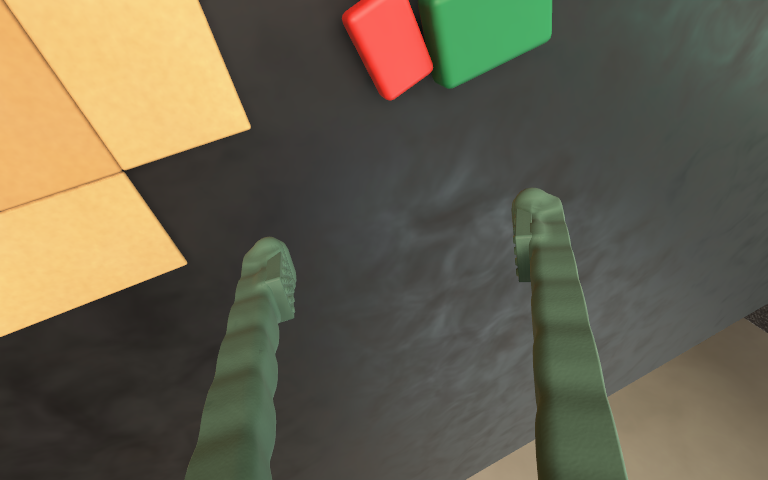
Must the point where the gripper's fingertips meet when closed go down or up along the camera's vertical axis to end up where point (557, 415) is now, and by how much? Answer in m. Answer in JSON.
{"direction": "down", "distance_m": 0.030}

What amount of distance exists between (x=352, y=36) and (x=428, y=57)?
2.08 inches

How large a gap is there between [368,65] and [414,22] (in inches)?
1.48

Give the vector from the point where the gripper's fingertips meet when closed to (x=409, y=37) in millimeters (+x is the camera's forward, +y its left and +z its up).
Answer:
(71, -9, 126)

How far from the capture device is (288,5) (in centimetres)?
22.5

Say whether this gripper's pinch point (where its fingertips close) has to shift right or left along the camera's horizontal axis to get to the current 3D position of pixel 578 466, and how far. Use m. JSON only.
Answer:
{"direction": "right", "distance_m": 0.022}

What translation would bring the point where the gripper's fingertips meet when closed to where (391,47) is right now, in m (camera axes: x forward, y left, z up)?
(0.070, 0.002, 0.119)

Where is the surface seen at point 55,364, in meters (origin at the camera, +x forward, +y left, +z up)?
(0.294, 0.247, -0.094)

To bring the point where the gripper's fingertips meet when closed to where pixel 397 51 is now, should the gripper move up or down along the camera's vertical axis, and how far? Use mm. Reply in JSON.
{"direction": "up", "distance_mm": 118}

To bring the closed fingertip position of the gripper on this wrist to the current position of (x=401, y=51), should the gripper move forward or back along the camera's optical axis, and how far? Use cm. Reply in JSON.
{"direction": "forward", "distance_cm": 7.4}

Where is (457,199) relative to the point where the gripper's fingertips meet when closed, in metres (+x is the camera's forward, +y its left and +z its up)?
(0.192, -0.062, 0.037)

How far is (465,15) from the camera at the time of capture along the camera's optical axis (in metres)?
0.244

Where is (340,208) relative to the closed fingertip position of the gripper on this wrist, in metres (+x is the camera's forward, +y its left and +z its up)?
(0.145, 0.042, 0.025)

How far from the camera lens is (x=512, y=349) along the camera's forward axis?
0.586 metres

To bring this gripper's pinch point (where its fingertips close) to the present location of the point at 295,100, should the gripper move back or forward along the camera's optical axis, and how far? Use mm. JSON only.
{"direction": "forward", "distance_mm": 83}

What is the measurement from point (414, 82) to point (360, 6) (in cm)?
5.8

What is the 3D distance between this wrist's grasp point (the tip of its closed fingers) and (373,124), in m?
0.143

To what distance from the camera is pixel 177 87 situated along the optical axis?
22.2 centimetres

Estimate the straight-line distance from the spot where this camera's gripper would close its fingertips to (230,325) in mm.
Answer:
81

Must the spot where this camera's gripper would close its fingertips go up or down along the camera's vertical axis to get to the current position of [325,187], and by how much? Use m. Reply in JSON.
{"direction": "up", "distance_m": 0.040}
